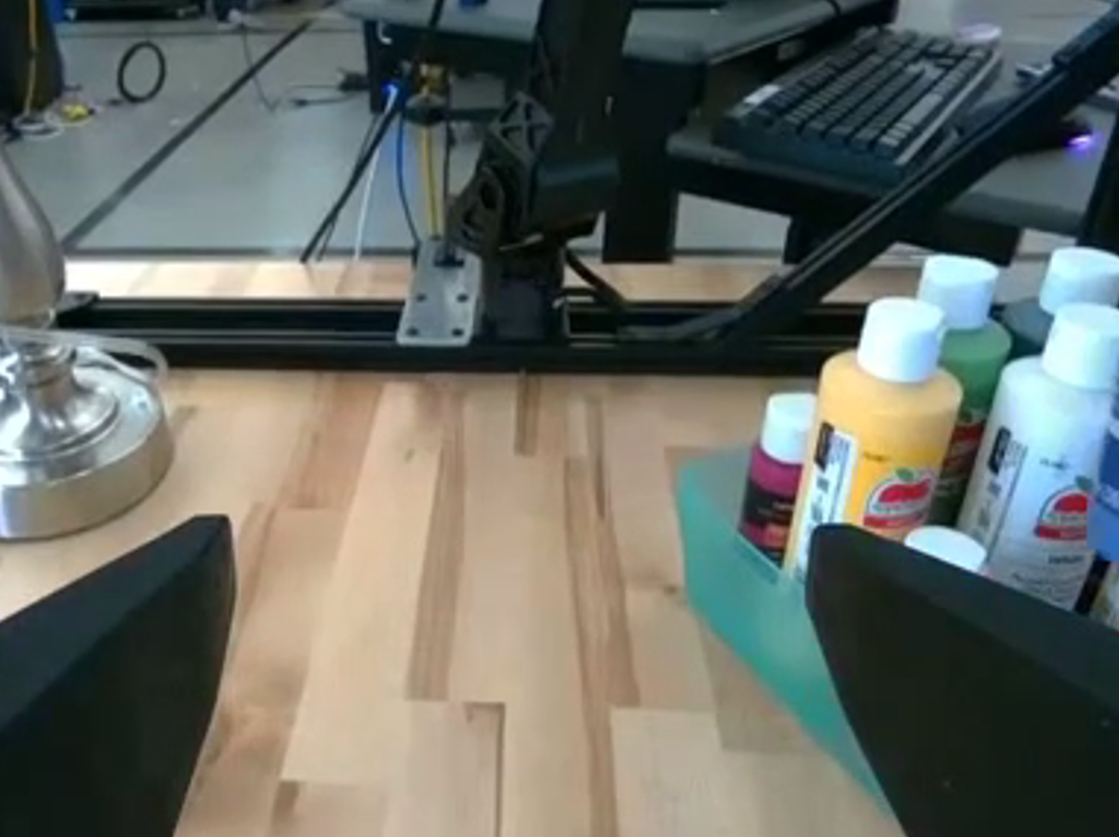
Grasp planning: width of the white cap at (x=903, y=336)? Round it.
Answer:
Around 3 cm.
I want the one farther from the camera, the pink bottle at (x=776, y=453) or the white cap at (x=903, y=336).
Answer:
The pink bottle.
